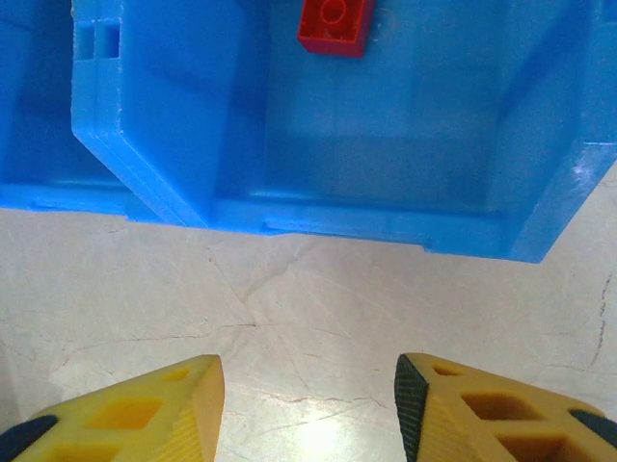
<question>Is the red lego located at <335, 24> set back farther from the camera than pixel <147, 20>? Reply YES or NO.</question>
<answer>YES.</answer>
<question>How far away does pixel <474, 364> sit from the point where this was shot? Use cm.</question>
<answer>20.0 cm.</answer>
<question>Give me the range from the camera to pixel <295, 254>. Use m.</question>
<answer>0.230 m.</answer>
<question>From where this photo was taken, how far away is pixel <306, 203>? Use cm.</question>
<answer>17.1 cm.</answer>
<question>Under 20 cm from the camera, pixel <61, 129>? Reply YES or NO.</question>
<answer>NO.</answer>
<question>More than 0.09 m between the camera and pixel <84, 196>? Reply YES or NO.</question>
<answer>YES.</answer>
